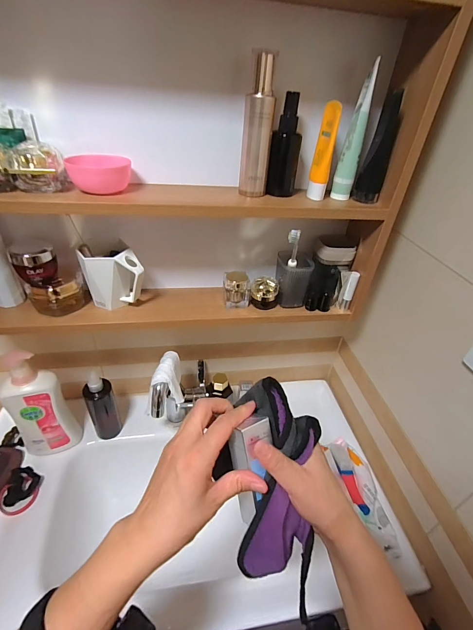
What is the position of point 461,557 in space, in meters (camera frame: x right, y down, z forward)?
(0.340, 0.368, 0.477)

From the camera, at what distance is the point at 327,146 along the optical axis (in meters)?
0.45

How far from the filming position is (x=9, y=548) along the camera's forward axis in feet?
1.81

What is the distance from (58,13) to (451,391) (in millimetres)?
734

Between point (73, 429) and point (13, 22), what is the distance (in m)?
0.69

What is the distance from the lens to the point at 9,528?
570 mm

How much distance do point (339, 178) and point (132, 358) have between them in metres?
0.57

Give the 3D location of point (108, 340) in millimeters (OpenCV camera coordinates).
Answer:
(-284, 56, 699)

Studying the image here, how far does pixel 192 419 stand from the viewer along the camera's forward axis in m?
0.30

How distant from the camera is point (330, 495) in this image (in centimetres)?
29.8

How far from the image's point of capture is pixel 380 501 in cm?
64.0

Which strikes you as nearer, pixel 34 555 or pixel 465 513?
pixel 465 513

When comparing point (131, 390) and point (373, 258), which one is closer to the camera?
point (373, 258)

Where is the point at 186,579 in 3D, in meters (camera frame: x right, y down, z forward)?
(-0.109, 0.575, 0.685)

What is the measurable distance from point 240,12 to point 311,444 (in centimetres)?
55.2

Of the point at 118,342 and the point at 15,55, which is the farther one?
the point at 118,342

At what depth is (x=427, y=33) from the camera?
394 mm

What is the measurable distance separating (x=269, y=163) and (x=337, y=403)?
0.63m

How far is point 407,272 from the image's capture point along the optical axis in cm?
56.3

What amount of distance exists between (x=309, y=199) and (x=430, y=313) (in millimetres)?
271

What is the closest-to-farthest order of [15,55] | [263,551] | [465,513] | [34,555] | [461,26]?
[263,551]
[461,26]
[15,55]
[465,513]
[34,555]

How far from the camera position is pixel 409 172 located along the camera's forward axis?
0.45 m

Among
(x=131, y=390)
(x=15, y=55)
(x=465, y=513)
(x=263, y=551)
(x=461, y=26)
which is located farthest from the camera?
(x=131, y=390)
